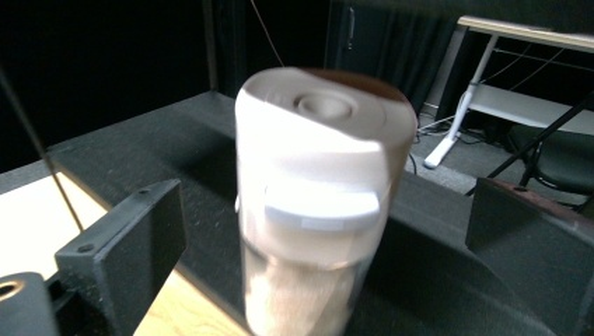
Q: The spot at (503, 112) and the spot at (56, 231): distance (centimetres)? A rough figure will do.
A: 185 centimetres
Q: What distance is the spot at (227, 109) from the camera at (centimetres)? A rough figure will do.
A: 34 centimetres
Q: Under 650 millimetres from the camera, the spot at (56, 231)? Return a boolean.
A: true
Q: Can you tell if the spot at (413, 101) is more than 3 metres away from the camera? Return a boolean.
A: false
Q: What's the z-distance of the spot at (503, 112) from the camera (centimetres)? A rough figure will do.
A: 156 centimetres
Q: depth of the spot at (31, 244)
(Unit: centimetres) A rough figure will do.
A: 35 centimetres
